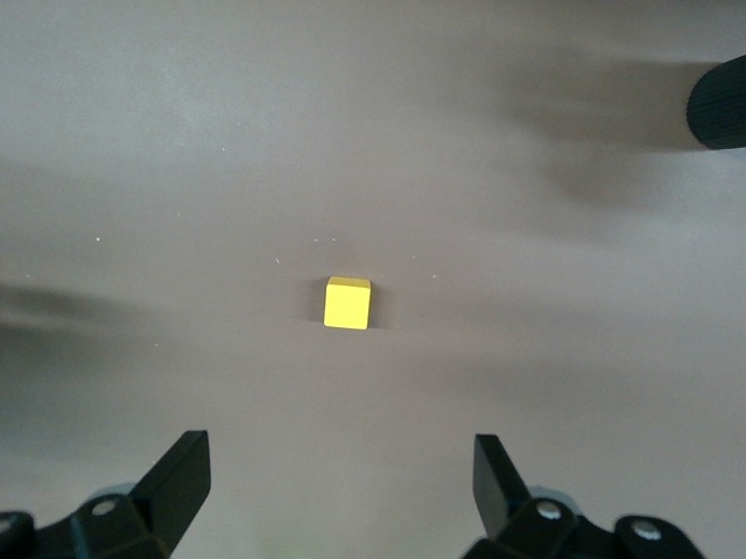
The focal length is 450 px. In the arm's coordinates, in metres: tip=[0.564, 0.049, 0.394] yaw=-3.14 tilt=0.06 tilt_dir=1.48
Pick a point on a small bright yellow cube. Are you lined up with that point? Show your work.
Small bright yellow cube: pixel (347, 294)
Going straight down, the gripper lands at: (365, 272)
Error right in the image ≈ -0.020 m
Error up in the image ≈ -0.018 m
Image right, in the arm's axes = (cos(yaw), sin(yaw)) = (cos(-3.14), sin(-3.14)) = (-1.000, -0.002)
Image up, in the arm's axes = (-sin(yaw), cos(yaw)) = (0.002, -1.000)
Move = error right × image right + error up × image up = -0.020 × (-1.000, -0.002) + (-0.018) × (0.002, -1.000) = (0.020, 0.018) m
New position = tip + move = (0.564, 0.049) + (0.020, 0.018) = (0.584, 0.067) m
Length of the move = √(0.020² + 0.018²) = 0.027 m
Lined up (within 0.02 m)? 0.027 ≥ 0.02, so no
